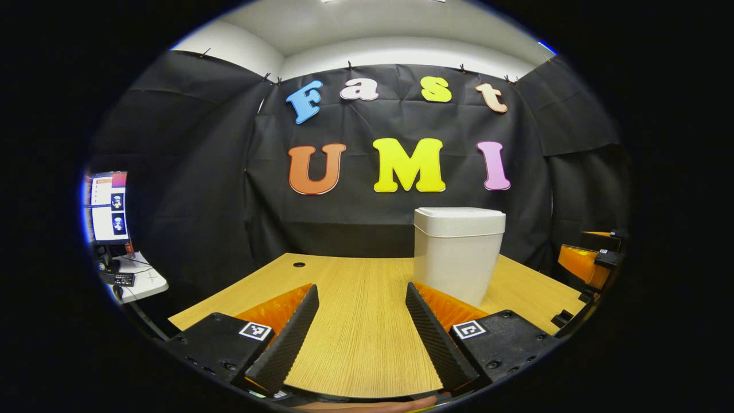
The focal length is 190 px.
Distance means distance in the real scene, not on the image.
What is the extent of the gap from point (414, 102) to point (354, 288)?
41.30 inches

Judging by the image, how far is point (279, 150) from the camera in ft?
2.747

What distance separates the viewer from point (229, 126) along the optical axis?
0.656m

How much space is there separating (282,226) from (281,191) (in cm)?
19.6

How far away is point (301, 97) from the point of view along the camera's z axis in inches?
33.72

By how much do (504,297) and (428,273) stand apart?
301mm

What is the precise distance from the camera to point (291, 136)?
84.9cm

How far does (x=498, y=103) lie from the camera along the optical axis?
71.5 centimetres

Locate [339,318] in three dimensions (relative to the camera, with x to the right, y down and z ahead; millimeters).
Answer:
(-57, 280, 350)

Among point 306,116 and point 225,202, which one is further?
point 306,116

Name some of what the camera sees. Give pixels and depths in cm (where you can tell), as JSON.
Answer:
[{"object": "white garbage bin", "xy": [457, 252], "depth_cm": 30.4}, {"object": "wooden desk", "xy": [355, 327], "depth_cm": 31.9}, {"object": "side table", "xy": [135, 281]}, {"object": "monitor", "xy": [108, 206]}]

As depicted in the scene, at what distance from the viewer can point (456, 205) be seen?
2.571 ft

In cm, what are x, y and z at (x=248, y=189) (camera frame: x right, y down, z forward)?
(-60.4, -12.4, 80.6)

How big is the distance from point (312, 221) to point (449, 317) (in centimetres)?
78.5

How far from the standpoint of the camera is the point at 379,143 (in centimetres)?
83.3

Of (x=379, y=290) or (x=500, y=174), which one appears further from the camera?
(x=500, y=174)

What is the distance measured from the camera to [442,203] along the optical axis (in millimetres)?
797

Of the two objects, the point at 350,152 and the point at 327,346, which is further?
the point at 350,152
